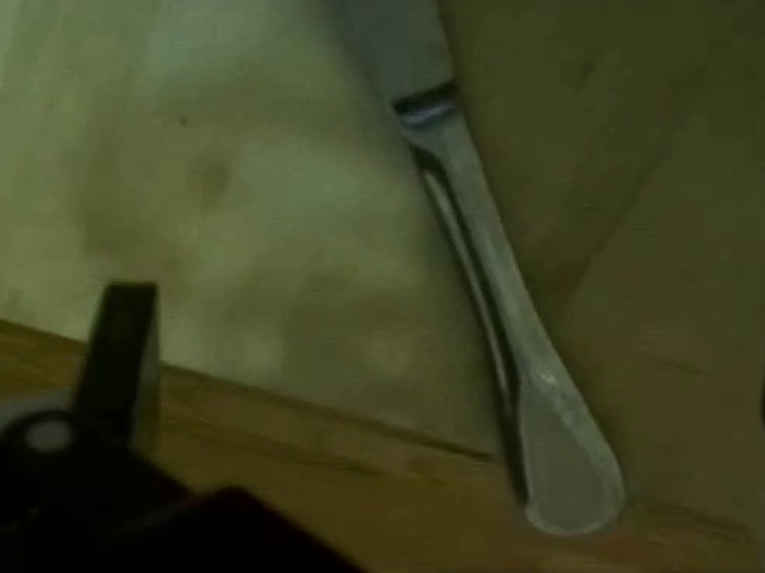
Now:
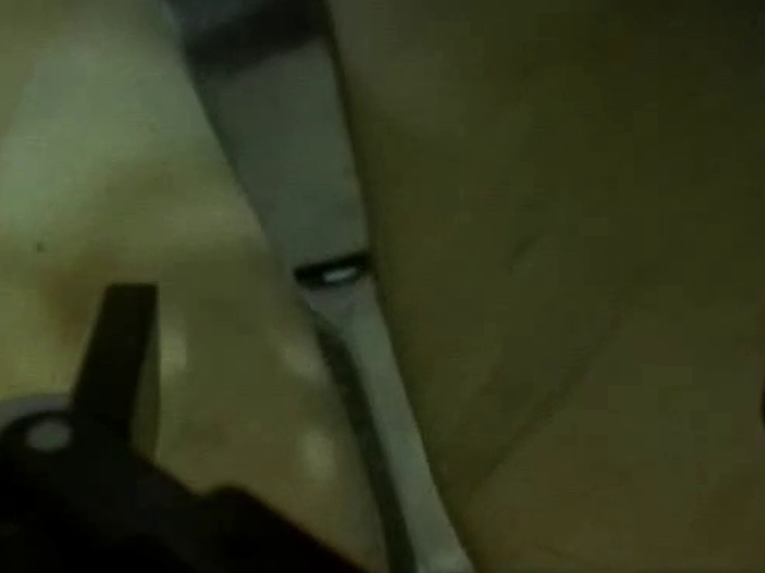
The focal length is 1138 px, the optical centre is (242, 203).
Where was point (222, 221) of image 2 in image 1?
[333, 81]
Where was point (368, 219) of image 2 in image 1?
[453, 55]
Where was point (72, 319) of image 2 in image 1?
[213, 185]
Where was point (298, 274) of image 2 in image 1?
[398, 108]
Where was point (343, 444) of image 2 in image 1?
[447, 274]
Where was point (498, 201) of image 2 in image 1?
[559, 36]
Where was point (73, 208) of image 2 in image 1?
[210, 84]
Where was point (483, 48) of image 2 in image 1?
out of view
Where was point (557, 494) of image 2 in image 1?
[633, 300]
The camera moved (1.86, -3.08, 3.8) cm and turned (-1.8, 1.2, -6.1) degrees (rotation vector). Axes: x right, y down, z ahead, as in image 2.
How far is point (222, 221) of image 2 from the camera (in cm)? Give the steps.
Match in image 1: (333, 81)
Lens distortion: small
With the camera's turn undone = (333, 81) rotated by (1.8, -1.2, 6.1) degrees = (324, 54)
Shift in y = 54 − 221 = -167 px
Pixels from centre = 54 − 203 = -149 px
Depth = (focal length × move down − pixels from centre × move ahead) / shift = (1138 × (-3.08) − (-149) × 3.8) / (-167) = (-3505.04 − (-566.2)) / (-167) = -2938.84 / (-167) = 17.6 cm
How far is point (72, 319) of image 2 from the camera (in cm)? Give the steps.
Match in image 1: (213, 185)
Lens distortion: small
With the camera's turn undone = (213, 185) rotated by (1.8, -1.2, 6.1) degrees = (193, 145)
Shift in y = 145 − 319 = -174 px
Pixels from centre = 145 − 203 = -58 px
Depth = (focal length × move down − pixels from centre × move ahead) / shift = (1138 × (-3.08) − (-58) × 3.8) / (-174) = (-3505.04 − (-220.4)) / (-174) = -3284.64 / (-174) = 18.9 cm
